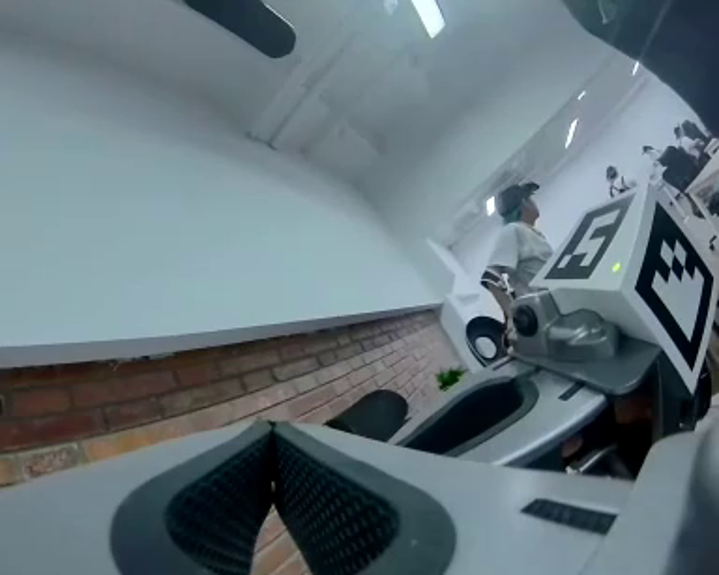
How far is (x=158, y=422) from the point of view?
460 millimetres

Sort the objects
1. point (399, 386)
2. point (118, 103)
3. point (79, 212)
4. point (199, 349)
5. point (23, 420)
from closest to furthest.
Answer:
point (23, 420)
point (79, 212)
point (199, 349)
point (118, 103)
point (399, 386)

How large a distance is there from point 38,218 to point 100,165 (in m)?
0.305

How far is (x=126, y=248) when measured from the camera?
489 millimetres

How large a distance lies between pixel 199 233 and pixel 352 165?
2.691m

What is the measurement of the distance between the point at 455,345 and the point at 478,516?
2990 mm

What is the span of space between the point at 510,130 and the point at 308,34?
2273 millimetres

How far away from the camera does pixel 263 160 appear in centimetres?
155.7

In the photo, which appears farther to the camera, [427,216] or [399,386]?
[427,216]

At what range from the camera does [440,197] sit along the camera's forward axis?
3.103 m

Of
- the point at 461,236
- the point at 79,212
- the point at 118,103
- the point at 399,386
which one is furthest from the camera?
the point at 461,236

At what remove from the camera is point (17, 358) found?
23.2 cm

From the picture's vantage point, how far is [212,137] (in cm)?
122.1

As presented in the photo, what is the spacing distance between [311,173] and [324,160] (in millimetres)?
672

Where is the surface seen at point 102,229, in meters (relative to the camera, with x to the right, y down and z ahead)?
(-0.566, -0.136, 0.453)

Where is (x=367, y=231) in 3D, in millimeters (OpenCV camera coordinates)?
(78, -458, 2339)

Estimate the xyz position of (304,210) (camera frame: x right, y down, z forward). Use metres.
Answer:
(-0.292, -0.429, 1.518)

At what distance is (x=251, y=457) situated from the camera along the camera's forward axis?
0.082 metres

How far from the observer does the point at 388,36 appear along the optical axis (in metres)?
1.948

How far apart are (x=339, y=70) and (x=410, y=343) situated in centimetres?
199.9

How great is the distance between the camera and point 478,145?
2.956 metres

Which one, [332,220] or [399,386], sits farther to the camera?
[332,220]

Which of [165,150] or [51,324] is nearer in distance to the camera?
[51,324]
